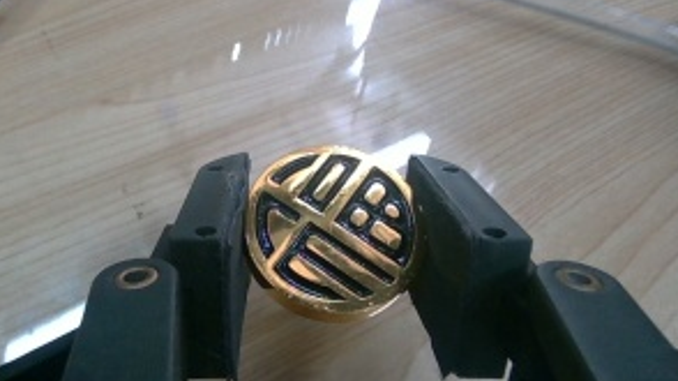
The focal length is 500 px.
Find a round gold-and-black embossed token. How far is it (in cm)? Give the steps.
Position in the image: (335, 238)
Endpoints: (329, 148), (329, 317)
Apparent size = 317 − 148 = 169 px
Real size ≈ 3.2 cm
Distance = focal length × real size ÷ apparent size = 500 × 3.2 ÷ 169 = 9.5 cm
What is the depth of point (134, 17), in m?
0.172
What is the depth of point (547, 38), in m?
0.179
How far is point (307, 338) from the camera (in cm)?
11.7
